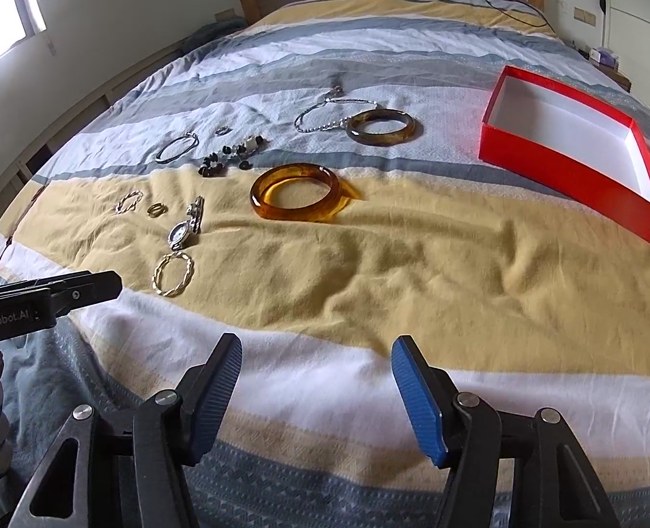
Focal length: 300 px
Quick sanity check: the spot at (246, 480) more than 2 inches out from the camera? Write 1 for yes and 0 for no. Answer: 1
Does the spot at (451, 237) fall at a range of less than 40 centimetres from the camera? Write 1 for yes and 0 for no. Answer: 1
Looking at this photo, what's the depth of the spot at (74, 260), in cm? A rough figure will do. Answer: approx. 27 centimetres
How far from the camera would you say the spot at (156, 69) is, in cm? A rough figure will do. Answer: approx. 140 centimetres
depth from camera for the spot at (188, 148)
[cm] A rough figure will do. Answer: approx. 36 centimetres
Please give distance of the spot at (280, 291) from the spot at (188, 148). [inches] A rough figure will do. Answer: approx. 11 inches
